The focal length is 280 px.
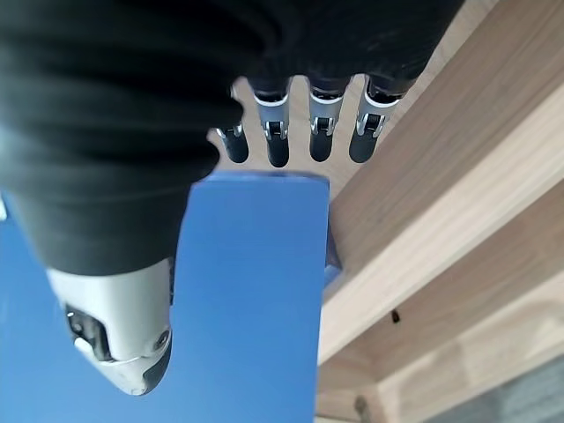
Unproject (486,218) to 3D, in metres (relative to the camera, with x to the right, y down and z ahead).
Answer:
(0.255, -0.007, 0.325)

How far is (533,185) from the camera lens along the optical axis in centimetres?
29.6

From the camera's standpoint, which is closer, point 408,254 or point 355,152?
point 355,152

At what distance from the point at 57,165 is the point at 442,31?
9.3 centimetres

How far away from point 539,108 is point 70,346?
0.50 meters

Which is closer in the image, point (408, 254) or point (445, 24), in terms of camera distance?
point (445, 24)

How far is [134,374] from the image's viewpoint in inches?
3.64

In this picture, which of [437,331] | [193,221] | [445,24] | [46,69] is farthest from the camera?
[437,331]

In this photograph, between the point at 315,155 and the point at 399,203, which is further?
the point at 399,203

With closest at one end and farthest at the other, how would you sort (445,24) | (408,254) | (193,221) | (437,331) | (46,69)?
1. (46,69)
2. (445,24)
3. (193,221)
4. (408,254)
5. (437,331)

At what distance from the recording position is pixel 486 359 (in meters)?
0.54

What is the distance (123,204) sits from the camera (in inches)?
2.43

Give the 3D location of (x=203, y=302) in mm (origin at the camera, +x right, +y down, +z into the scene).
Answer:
(-36, 44, 154)

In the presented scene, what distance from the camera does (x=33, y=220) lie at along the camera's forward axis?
6.2 centimetres

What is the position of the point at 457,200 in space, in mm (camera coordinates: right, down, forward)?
(247, -31, 365)

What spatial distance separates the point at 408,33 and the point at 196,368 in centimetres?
18.1

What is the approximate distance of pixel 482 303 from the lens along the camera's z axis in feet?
1.90

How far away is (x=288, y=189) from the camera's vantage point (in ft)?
0.47

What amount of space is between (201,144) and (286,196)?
8.2 centimetres

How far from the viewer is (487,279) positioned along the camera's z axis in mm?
588

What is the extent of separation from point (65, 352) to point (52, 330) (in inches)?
0.56

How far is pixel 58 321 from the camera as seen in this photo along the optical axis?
5.79 inches

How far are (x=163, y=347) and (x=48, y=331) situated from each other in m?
0.10
